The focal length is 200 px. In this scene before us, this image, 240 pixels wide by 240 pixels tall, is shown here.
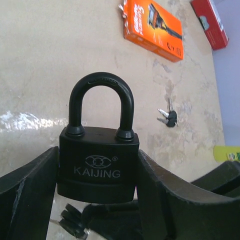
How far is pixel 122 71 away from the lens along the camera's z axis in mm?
363

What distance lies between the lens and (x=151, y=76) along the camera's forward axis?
422 mm

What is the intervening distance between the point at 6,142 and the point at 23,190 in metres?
0.17

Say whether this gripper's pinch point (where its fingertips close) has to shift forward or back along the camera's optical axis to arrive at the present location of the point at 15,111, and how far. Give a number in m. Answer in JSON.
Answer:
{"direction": "forward", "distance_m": 0.081}

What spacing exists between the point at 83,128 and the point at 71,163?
2.4 centimetres

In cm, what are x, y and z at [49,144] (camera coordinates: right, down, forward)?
(-9.4, 3.2, 25.3)

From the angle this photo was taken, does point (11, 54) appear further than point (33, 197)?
Yes

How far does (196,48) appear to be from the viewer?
586 mm

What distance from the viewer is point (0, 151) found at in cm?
21.2

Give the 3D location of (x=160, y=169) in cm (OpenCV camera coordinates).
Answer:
(2.1, 2.6, 10.4)

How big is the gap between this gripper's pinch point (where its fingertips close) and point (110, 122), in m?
0.18

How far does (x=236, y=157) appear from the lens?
1.794 feet

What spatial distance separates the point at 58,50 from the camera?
0.28 meters

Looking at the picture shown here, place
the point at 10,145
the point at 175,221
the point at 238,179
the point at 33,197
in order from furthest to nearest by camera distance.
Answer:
the point at 10,145
the point at 238,179
the point at 33,197
the point at 175,221

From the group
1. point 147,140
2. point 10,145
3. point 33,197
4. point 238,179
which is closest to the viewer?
point 33,197

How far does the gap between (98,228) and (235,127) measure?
0.65 meters

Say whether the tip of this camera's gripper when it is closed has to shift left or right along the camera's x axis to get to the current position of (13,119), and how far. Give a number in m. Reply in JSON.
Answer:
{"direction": "left", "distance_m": 0.110}

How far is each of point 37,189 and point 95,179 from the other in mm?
40

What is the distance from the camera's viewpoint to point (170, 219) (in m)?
0.07

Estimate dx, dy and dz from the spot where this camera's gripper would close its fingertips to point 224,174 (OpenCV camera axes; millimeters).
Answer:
(96, 15, 3)

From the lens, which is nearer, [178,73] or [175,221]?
[175,221]

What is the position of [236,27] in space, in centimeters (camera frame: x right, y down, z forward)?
(37.9, -30.2, 65.7)

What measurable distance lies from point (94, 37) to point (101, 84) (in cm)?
24.0

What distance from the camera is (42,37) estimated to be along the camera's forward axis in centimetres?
26.2

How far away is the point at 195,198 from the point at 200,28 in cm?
67.8

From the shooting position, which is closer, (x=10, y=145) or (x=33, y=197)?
(x=33, y=197)

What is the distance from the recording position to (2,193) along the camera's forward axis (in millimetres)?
66
